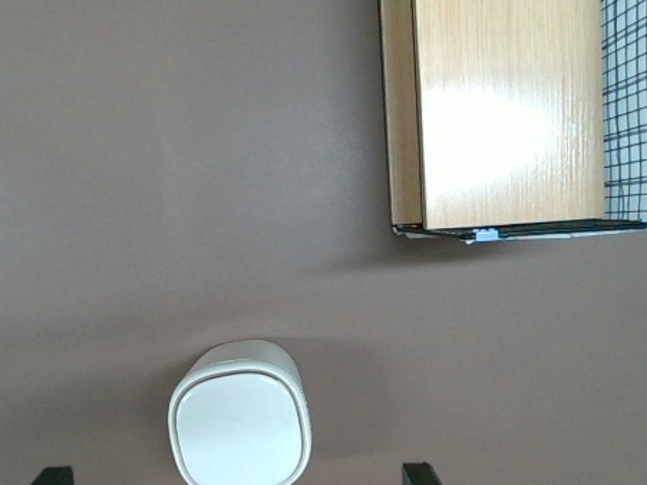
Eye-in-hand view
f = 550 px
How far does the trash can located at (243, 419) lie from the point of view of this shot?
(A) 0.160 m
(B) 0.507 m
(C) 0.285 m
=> (B) 0.507 m
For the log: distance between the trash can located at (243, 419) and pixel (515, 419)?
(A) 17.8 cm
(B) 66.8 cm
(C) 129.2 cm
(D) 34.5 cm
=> (D) 34.5 cm
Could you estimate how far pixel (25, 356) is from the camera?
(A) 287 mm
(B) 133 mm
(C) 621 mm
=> (C) 621 mm
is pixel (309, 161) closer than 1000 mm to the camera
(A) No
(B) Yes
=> (B) Yes
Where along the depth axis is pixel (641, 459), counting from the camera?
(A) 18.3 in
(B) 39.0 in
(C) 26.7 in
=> (C) 26.7 in
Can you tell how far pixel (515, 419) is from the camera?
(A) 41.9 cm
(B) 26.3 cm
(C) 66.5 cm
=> (C) 66.5 cm
